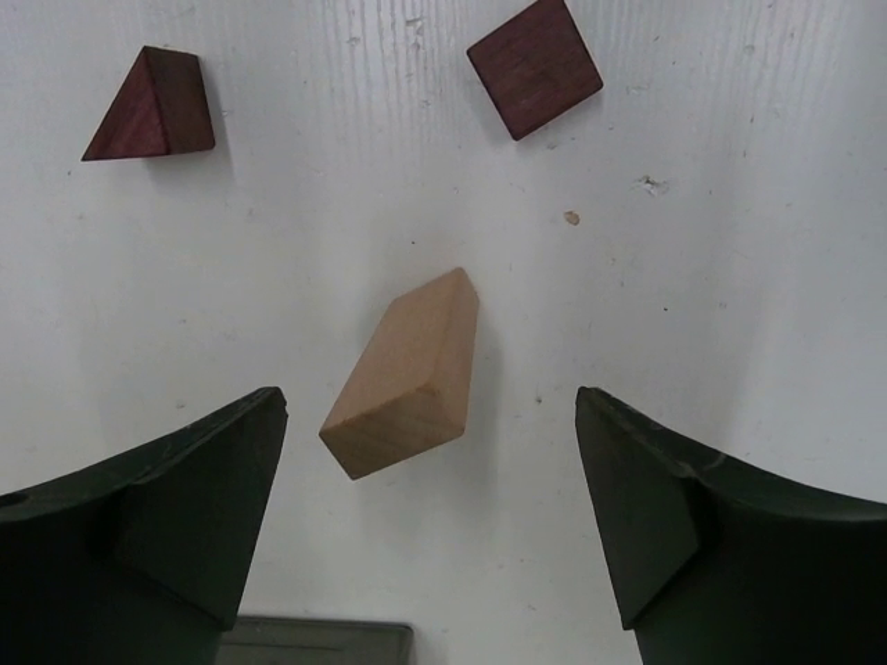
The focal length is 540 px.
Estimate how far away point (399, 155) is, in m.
0.179
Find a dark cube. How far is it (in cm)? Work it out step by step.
Pixel: (534, 67)
Endpoints: (488, 92), (581, 40)
Size in the image = √((581 − 488)² + (92 − 40)²) = 107 px
Actual size ≈ 2.9 cm
Distance = focal length × actual size ÷ size in the image = 540 × 2.9 ÷ 107 = 14.6 cm
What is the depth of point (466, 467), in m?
0.225
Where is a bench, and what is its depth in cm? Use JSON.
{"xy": [721, 250], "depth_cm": 18.2}
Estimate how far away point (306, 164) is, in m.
0.183
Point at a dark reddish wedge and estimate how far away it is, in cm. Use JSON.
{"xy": [150, 105], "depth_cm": 15.2}
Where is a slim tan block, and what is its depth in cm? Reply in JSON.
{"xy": [404, 376], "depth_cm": 12.5}
